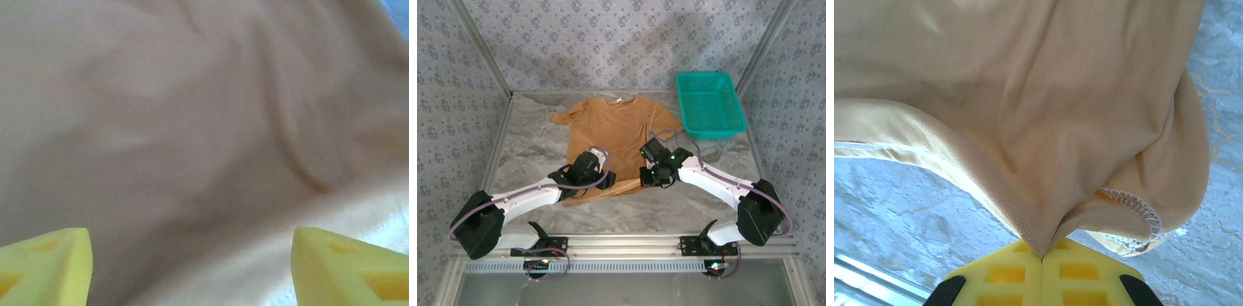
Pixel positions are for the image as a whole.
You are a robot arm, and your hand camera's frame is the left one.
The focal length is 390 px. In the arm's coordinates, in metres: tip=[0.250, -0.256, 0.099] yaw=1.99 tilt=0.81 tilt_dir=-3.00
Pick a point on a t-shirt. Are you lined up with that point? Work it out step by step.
T-shirt: pixel (142, 65)
Where the gripper would land if it went straight down: (139, 243)
Error right in the image ≈ -0.003 m
Error up in the image ≈ 0.082 m
Image right, in the arm's axes = (cos(yaw), sin(yaw)) = (cos(1.99), sin(1.99)) = (-0.407, 0.913)
Image up, in the arm's axes = (-sin(yaw), cos(yaw)) = (-0.913, -0.407)
Move = error right × image right + error up × image up = -0.003 × (-0.407, 0.913) + 0.082 × (-0.913, -0.407) = (-0.074, -0.036) m
New position = tip + move = (0.250, -0.256) + (-0.074, -0.036) = (0.176, -0.292) m
Distance to move = √((-0.074)² + (-0.036)²) = 0.082 m
Lined up (within 0.02 m)? 0.082 ≥ 0.02, so no
